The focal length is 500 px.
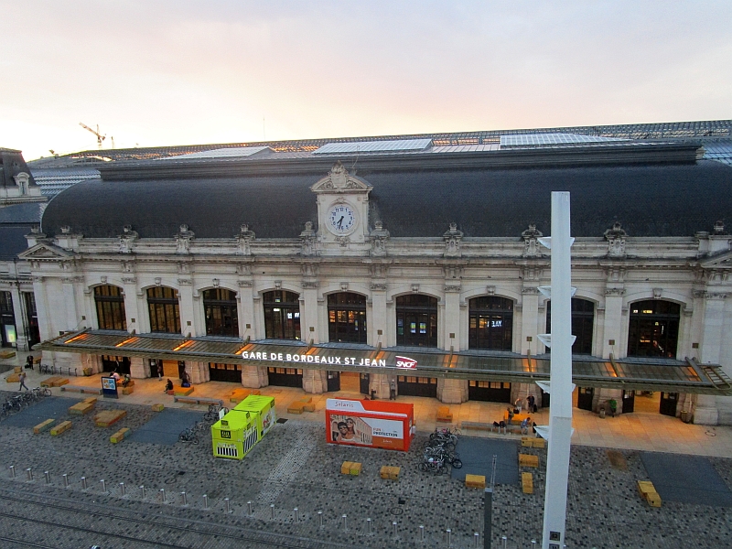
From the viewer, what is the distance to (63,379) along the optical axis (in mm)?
48469

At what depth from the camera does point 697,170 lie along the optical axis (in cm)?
3888

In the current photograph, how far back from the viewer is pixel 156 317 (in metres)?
48.7

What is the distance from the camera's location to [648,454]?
3325 centimetres

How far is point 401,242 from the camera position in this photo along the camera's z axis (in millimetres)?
41000

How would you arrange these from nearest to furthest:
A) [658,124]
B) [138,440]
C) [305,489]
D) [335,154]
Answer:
1. [305,489]
2. [138,440]
3. [335,154]
4. [658,124]

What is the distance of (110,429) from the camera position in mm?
39000

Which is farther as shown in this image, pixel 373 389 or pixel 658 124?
pixel 658 124

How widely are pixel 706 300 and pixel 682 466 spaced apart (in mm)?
12033

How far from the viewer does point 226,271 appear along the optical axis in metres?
45.5

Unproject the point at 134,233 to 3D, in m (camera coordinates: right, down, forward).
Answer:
(-21.82, -3.85, 47.03)

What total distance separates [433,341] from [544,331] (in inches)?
358

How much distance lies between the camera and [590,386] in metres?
35.3

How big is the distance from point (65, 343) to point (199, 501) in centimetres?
2636

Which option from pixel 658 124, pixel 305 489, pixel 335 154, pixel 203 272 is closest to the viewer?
pixel 305 489

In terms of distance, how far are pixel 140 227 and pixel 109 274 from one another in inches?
220

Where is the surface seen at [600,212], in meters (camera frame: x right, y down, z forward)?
(18.14, -4.77, 38.50)

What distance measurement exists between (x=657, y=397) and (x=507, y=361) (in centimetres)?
1370

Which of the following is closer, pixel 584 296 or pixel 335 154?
pixel 584 296

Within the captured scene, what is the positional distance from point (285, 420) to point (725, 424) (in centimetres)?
3331

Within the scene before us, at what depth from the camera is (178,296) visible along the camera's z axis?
154ft

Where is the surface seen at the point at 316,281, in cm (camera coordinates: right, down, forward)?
(-433, 60, 4325)
